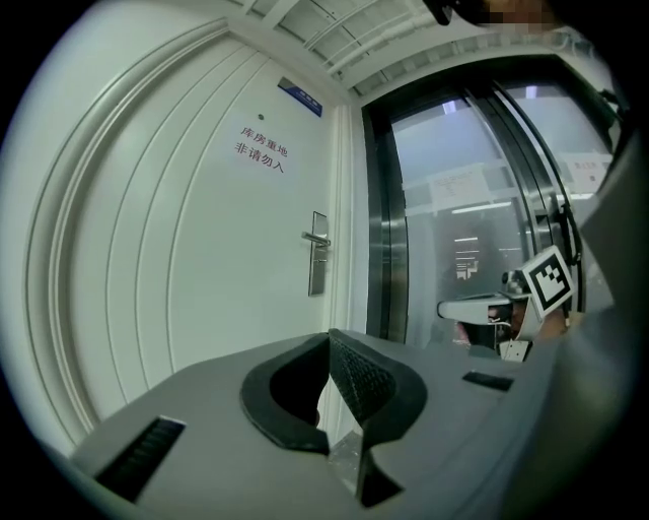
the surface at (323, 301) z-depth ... 62.0 centimeters.
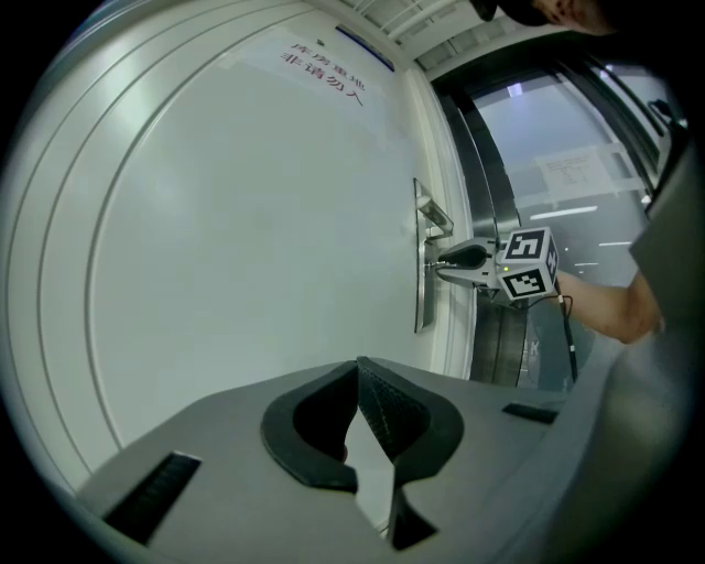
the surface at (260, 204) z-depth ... 14.4 centimeters.
